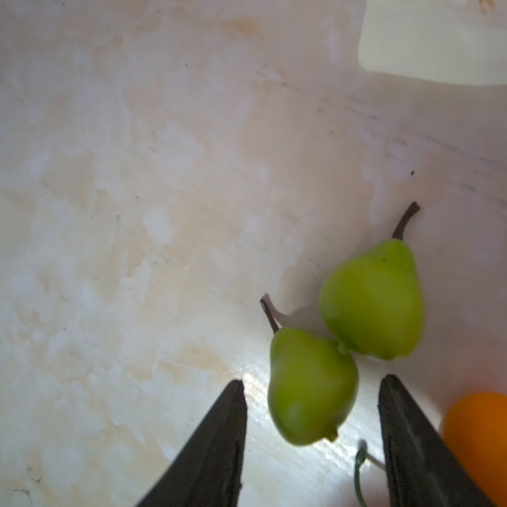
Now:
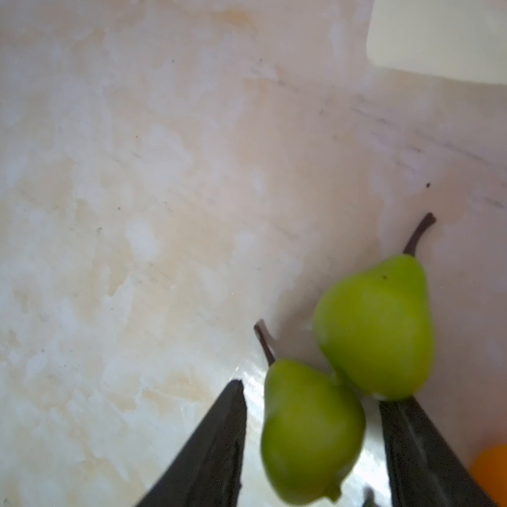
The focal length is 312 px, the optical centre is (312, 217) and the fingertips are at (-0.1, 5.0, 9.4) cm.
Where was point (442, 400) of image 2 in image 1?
[426, 357]
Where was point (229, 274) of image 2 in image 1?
[238, 255]
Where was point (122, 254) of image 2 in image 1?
[140, 239]
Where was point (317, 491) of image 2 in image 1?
[318, 432]
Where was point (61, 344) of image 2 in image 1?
[82, 322]
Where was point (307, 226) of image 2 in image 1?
[307, 210]
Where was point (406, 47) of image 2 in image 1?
[393, 54]
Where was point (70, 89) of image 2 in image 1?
[91, 90]
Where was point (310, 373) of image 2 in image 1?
[311, 336]
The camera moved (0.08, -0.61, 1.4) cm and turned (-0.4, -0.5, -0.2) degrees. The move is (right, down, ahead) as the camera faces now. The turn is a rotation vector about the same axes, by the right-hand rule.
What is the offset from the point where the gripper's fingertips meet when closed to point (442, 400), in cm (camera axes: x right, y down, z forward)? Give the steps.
In image 1: (426, 357)
Lens distortion: small
With the camera's turn undone = (426, 357) rotated by (0.4, 0.5, 0.2) degrees = (428, 355)
Disparity in y = 355 - 400 = -45 px
Pixels from centre = 355 - 217 = 138 px
Depth = (focal length * move down - pixels from centre * move ahead) / disparity = (312 * (-0.61) - 138 * 1.4) / (-45) = (-190.32 - 193.2) / (-45) = -383.52 / (-45) = 8.5 cm
Right of the camera: about 3.6 cm
Down from the camera: about 4.7 cm
Offset = (right, down, depth) - fingertips = (3.6, 4.7, 8.5) - (-0.1, 5.0, 9.4) = (3.7, -0.3, -0.9) cm
Would the fingertips close on that exact spot? maybe
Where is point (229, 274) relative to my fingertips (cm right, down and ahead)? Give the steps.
In image 1: (238, 255)
Lens distortion: small, but non-square pixels can throw off triangulation
Depth by eye: about 11.2 cm
Right of the camera = (x - centre x) * depth / focal length = (229 - 312) * 11.2 / 312 = -3.0 cm
Down from the camera = (y - centre y) * depth / focal length = (274 - 217) * 11.2 / 312 = 2.0 cm
Offset = (right, down, depth) - fingertips = (-3.0, 2.0, 11.2) - (-0.1, 5.0, 9.4) = (-2.9, -3.0, 1.8) cm
Would the fingertips close on that exact spot? no
